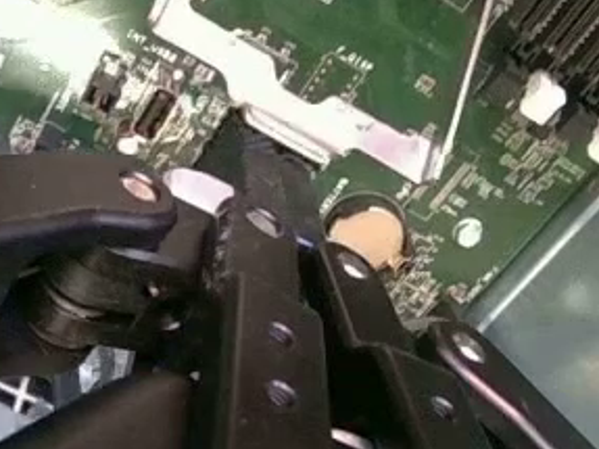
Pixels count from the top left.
Along the viewing direction, how far away is the cpu cover at (349, 120)? Its depth is about 8.1 in.
Tell me the depth offset from the spot at (472, 349) to the spot at (464, 140). Roughly 3.4 in.
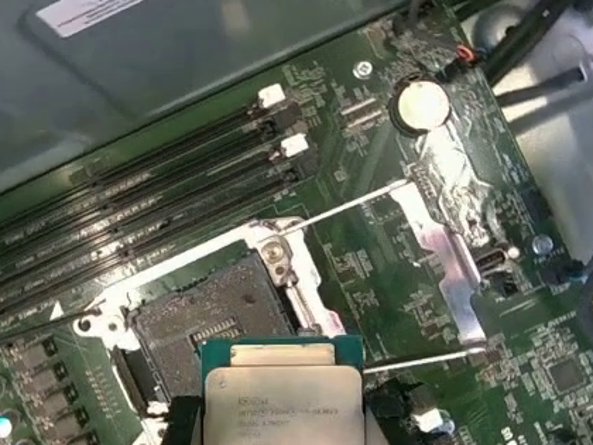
Along the viewing direction, how far away is the cpu cover at (449, 262)? Its depth is about 9.1 in.
Tell me the depth offset from the spot at (68, 137) to the spot at (588, 129). Roughly 2.1 in.
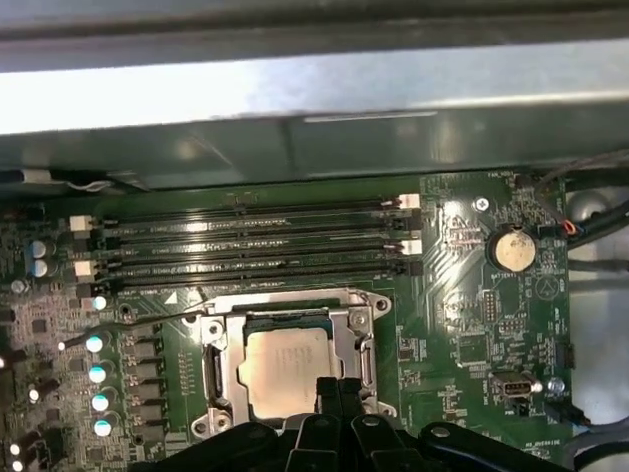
Along the viewing direction, how far away is the circuit board at (454, 298)? Its depth is about 7.8 in.
Tell me the depth offset from the spot at (60, 26) to the spot at (131, 245). Roughly 5.8 in.
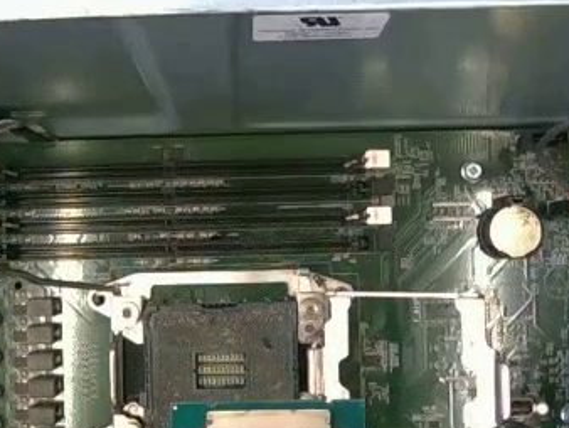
Along the viewing direction, how far away is the spot at (455, 213)? Its depth is about 10.5 in.
Tell me the depth offset from the cover at (482, 376) to the spot at (546, 115). Roughly 1.5 in.
